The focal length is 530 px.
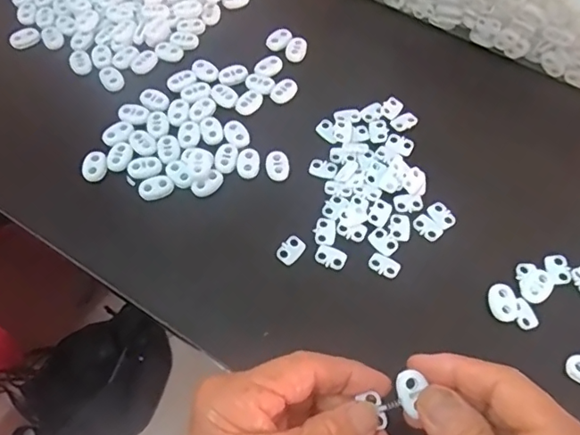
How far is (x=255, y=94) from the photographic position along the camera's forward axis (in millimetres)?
393

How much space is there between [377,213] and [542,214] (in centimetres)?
10.8

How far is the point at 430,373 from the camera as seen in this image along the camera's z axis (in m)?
0.247

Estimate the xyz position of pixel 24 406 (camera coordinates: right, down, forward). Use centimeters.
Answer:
(-49.9, 35.6, 100.3)

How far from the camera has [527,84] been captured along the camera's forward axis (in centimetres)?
40.7

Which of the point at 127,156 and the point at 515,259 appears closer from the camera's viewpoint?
the point at 515,259

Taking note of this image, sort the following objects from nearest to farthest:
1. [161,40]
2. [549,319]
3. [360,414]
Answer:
[360,414] < [549,319] < [161,40]

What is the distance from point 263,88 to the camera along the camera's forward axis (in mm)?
395

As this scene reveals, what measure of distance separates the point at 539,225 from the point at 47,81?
18.65 inches

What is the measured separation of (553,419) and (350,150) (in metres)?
0.213

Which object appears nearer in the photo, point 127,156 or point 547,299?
point 547,299

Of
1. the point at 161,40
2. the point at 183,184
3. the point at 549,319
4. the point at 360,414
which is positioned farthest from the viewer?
the point at 161,40

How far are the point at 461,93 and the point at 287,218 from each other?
0.173 meters

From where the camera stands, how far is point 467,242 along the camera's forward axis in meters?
0.336

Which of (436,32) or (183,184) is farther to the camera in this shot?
(436,32)

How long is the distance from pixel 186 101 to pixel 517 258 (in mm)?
249

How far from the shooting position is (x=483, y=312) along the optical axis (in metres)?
0.314

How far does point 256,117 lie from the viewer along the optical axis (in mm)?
385

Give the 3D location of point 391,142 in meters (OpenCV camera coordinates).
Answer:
(0.071, -0.053, 0.374)

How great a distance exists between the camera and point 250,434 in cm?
21.7

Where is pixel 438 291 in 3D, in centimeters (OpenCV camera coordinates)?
(8.9, 4.4, 32.1)

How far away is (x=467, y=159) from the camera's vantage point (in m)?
0.371

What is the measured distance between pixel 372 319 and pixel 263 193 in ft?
0.354
